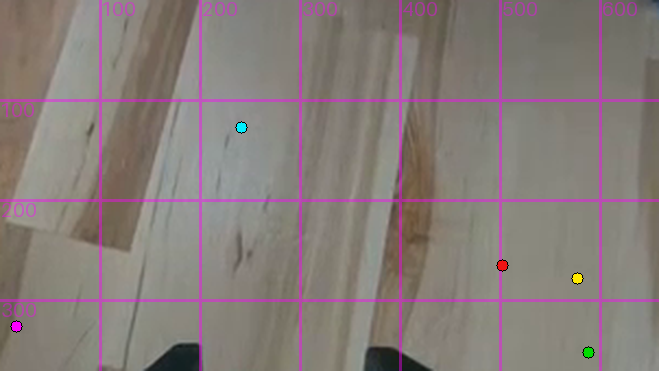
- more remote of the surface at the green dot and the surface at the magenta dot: the surface at the green dot
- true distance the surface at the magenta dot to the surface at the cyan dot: 10.6 cm
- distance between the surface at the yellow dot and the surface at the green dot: 2.7 cm
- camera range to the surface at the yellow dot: 27.2 cm
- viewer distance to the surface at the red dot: 26.7 cm
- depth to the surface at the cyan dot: 26.2 cm
